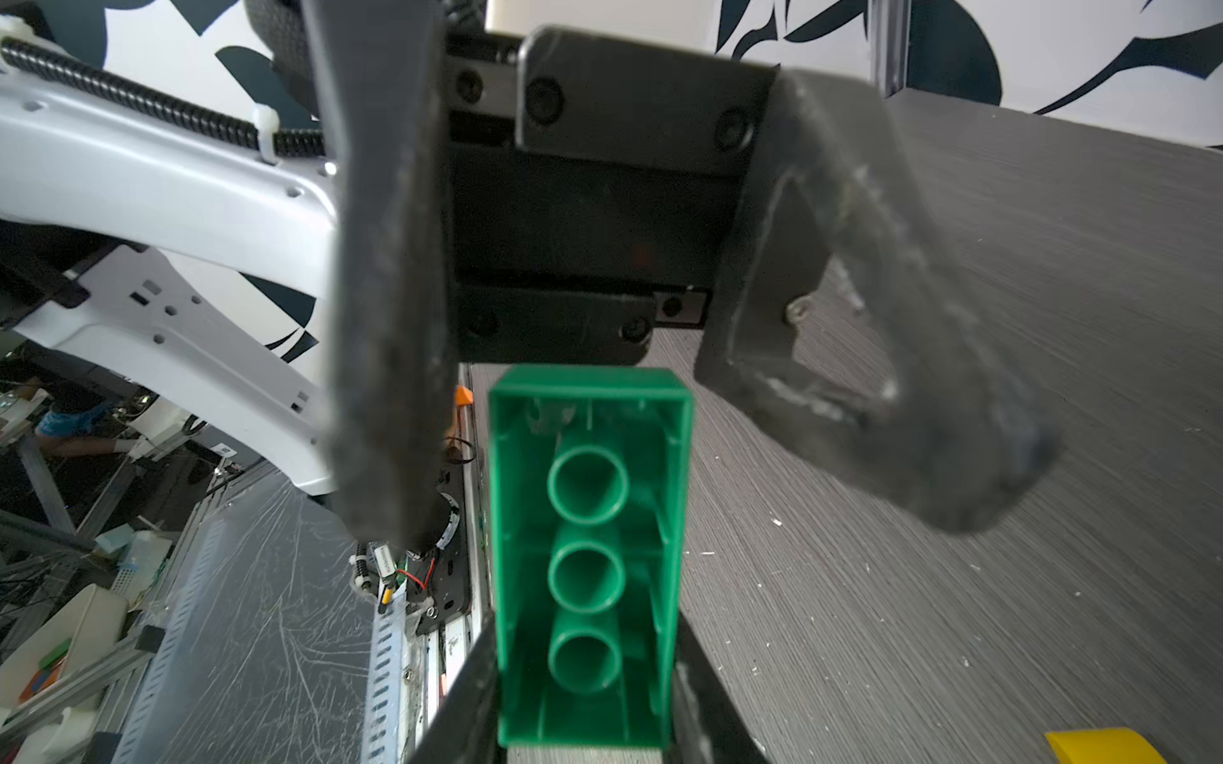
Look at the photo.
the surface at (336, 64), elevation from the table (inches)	13.4
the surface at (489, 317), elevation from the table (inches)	11.4
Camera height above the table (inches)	13.3
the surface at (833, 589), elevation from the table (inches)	0.0
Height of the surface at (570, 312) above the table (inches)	11.0
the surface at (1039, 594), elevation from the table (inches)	0.0
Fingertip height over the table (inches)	9.6
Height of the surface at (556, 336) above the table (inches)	10.9
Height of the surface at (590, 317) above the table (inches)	10.9
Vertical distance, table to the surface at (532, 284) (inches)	11.4
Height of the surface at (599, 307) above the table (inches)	10.9
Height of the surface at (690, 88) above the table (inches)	12.1
